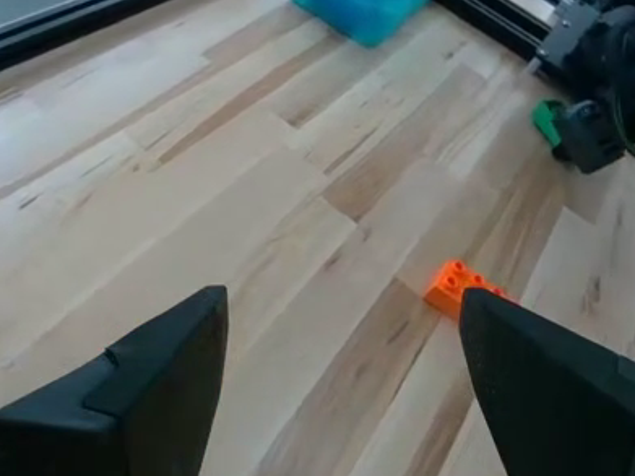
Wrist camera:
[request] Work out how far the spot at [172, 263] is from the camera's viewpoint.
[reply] Approximately 13.3 in.
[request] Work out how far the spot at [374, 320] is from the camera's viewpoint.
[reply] Approximately 14.1 in.
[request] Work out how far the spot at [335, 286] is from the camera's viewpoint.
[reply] Approximately 14.4 in.
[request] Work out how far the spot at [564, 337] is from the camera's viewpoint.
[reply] Approximately 3.3 in.
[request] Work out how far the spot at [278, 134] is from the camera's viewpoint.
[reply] Approximately 17.0 in.
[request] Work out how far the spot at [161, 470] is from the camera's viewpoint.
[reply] Approximately 2.8 in.
